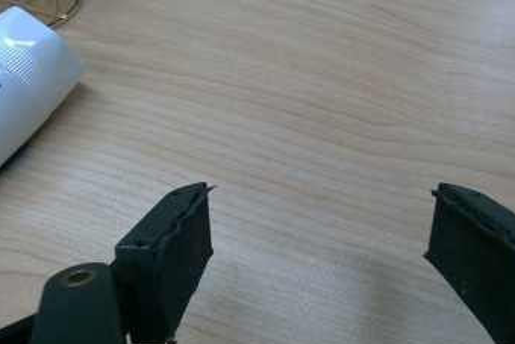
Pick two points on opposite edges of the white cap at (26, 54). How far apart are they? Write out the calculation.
Real size ≈ 2.3 cm
Edges: (12, 72), (47, 28)
Apparent size = √((47 − 12)² + (72 − 28)²) = 56 px
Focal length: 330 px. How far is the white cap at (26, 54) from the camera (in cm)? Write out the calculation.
Distance = focal length × real size / apparent size = 330 × 2.3 / 56 = 13.6 cm
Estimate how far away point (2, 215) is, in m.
0.130
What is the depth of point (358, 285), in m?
0.121
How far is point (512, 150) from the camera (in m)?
0.155
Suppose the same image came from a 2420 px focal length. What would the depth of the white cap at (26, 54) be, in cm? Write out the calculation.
Distance = focal length × real size / apparent size = 2420 × 2.3 / 56 = 99.4 cm
